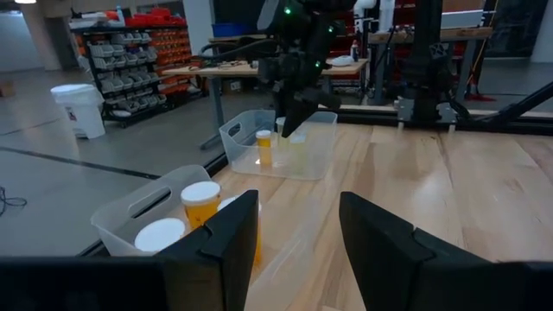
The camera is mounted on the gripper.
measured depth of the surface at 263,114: 614 millimetres
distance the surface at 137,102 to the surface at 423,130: 4447 millimetres
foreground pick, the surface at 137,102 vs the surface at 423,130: the surface at 423,130
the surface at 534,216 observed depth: 356 millimetres
